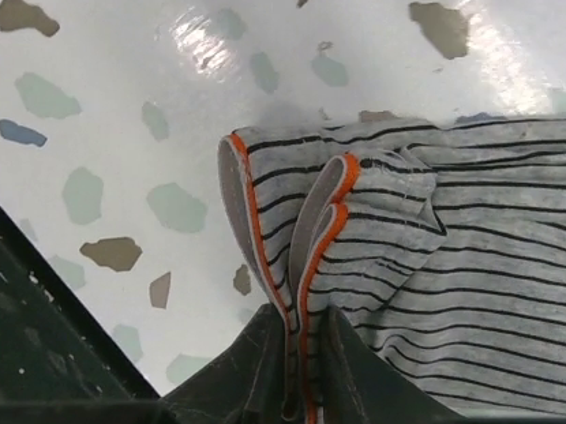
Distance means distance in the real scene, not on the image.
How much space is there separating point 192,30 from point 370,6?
49 mm

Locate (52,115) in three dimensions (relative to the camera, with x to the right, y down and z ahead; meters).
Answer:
(-0.070, -0.029, 0.168)

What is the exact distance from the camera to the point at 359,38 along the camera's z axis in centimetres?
14.8

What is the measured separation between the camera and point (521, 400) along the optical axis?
6.29 inches

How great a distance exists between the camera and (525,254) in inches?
5.86

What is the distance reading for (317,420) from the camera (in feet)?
0.457

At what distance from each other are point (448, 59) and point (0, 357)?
17.8cm

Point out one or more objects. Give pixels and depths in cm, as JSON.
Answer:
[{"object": "underwear", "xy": [514, 243], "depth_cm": 14.9}]

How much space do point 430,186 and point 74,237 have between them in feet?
0.373

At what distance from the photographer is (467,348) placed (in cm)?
15.6

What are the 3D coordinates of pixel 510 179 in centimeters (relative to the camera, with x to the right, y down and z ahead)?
(6.3, -0.9, 14.5)

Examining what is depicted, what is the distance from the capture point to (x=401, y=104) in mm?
150

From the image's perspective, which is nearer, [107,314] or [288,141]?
[288,141]

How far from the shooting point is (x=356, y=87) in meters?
0.151

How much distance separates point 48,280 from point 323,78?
113 mm

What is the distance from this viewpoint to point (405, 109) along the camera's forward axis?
150 mm

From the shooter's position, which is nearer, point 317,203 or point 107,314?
point 317,203

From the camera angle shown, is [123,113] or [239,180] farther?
[123,113]
